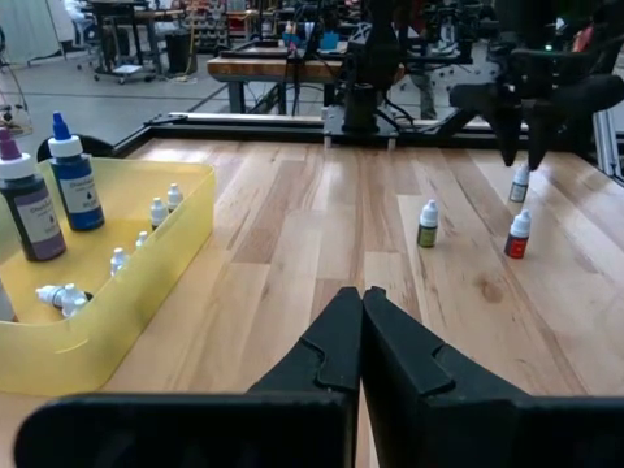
Measured from the camera, the red label at (519, 234) is 40cm away.
Relative to the camera, the greenish label at (429, 224) sits at a depth of 42cm.
Of the point at (276, 310) and the point at (177, 20), the shallower in depth is the point at (276, 310).
The z-distance from the camera to the point at (195, 20) is 480cm.
Of the point at (52, 64) and the point at (462, 26), the camera is closer to the point at (462, 26).
The point at (22, 356) is at a depth of 25cm.
Seen from the camera, the point at (126, 315) lies at a depth of 30cm.
